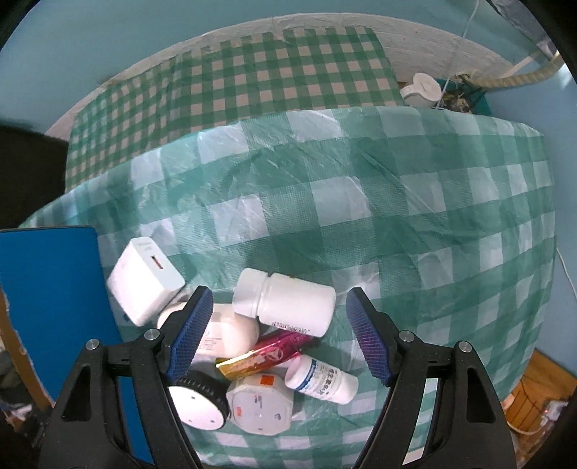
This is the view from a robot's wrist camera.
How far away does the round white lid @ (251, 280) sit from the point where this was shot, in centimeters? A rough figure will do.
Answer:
12 centimeters.
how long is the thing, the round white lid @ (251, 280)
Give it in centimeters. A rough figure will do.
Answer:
3 centimeters.
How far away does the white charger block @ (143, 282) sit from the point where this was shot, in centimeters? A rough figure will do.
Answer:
13 centimeters.
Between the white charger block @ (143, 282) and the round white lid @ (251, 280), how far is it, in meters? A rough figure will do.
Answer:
0.08 meters.
